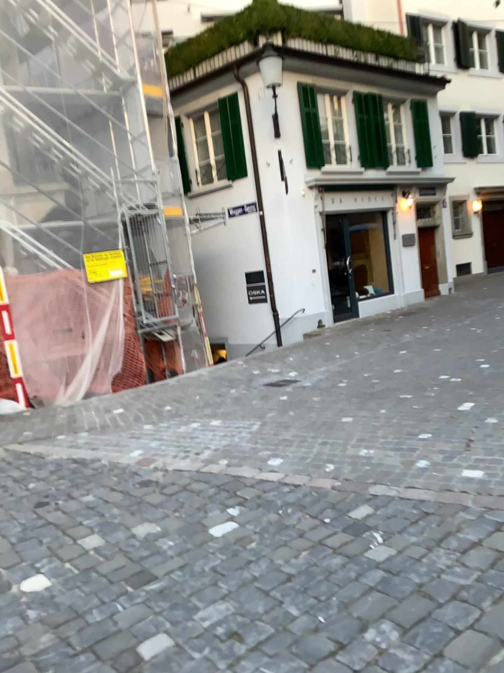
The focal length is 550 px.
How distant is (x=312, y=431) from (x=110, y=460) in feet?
5.75

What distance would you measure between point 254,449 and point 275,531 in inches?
59.8

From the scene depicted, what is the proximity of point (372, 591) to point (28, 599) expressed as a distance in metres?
1.62

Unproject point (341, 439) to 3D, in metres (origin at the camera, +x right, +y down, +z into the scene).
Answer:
(0.73, 0.89, 4.48)

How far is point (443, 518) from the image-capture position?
2.92 metres

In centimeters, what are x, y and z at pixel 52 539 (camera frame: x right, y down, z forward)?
(-119, 125, 331)

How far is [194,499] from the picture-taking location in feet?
12.0

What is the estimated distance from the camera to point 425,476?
3490mm

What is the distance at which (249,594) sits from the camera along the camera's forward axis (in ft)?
8.05

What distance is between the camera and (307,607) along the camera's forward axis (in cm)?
230

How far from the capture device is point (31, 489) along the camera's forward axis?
13.9 feet

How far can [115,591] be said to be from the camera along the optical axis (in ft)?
8.62

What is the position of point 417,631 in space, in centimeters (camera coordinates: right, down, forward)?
(62, 112, 206)

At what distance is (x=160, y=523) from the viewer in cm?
335

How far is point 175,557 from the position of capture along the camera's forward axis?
2898 mm
